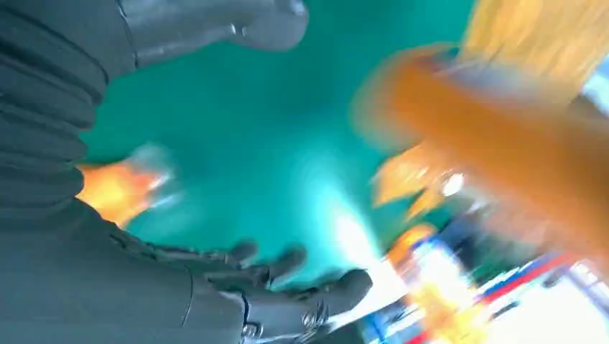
Input: Tell me the distance from the viewpoint to the spot at x=410, y=249.
Output: 769 millimetres
Input: So which is further, the spot at x=377, y=267 or the spot at x=366, y=244?
Output: The spot at x=377, y=267
Input: If I drew a straight line from the spot at x=424, y=246 to the spot at x=410, y=249, how long would it be?
Output: 33 millimetres
Input: Distance of the spot at x=424, y=246 from the lens?
Output: 764 millimetres
